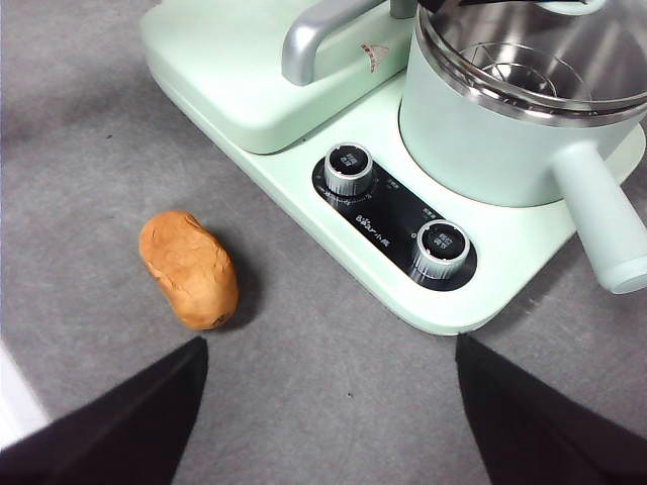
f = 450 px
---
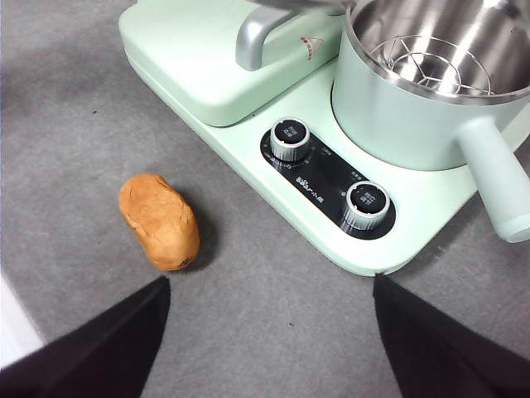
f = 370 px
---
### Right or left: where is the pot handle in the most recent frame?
right

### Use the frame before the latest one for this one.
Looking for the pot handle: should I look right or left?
right

